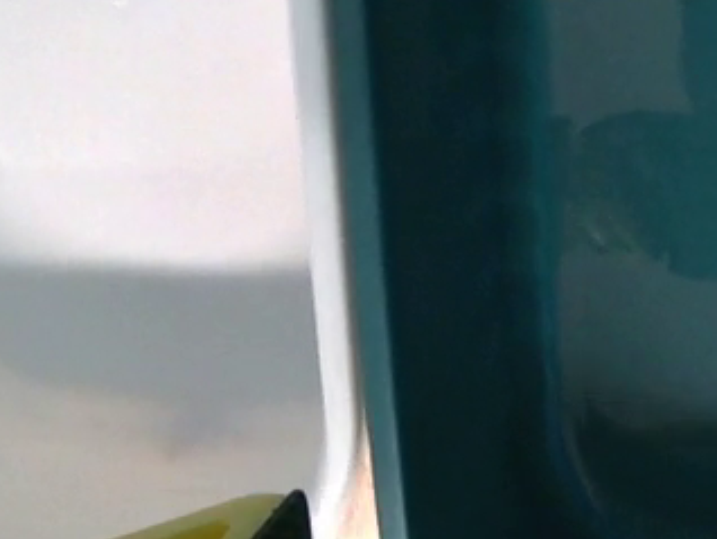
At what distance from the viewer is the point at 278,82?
0.208m

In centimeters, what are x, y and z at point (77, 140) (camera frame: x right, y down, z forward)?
(-7.0, -3.3, 23.5)

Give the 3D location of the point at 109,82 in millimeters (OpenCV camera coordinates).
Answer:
(-61, -46, 227)

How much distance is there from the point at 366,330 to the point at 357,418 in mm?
16

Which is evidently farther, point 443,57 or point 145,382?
point 145,382

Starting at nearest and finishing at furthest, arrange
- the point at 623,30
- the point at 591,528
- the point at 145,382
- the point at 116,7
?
the point at 623,30, the point at 591,528, the point at 116,7, the point at 145,382

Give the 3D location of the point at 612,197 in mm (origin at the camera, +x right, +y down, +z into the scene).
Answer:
(54, -15, 183)

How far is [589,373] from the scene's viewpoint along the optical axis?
0.195 meters

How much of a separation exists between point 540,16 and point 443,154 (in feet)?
0.147

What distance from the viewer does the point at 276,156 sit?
0.214 m

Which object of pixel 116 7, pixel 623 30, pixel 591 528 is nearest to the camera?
pixel 623 30

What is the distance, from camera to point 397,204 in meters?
0.142

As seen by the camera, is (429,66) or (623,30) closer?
(429,66)

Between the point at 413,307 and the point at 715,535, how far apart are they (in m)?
0.100

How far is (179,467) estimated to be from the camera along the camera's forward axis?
0.248 metres

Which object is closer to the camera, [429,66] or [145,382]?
[429,66]

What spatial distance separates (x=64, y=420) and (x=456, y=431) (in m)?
0.140

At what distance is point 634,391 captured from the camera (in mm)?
192

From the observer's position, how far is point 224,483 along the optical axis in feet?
0.801

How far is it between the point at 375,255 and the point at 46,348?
0.148 m

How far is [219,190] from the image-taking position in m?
0.222

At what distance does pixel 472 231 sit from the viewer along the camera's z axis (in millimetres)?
170

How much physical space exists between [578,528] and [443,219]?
8.6 centimetres
